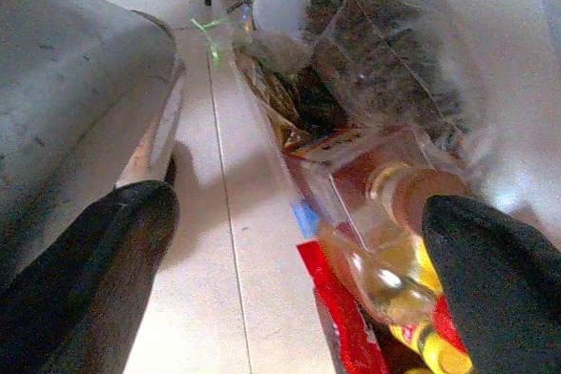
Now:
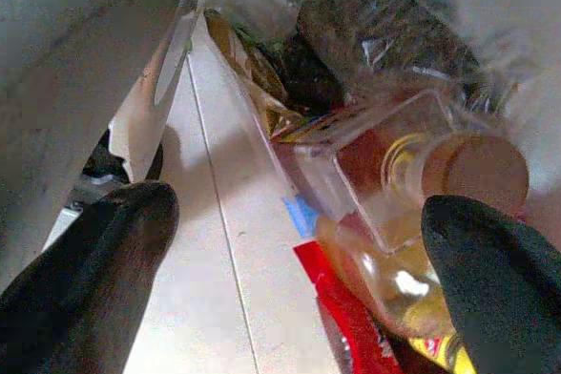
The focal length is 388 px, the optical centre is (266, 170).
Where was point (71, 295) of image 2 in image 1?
on the gripper
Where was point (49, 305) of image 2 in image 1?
on the gripper
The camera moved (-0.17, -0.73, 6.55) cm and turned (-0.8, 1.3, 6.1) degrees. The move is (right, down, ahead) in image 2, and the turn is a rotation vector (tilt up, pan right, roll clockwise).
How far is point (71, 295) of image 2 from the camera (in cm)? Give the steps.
Match in image 1: it moves with the camera, so can't triangulate
Depth ≈ 5.9 cm
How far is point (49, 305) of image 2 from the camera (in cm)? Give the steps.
Match in image 1: it moves with the camera, so can't triangulate
Depth ≈ 5.8 cm
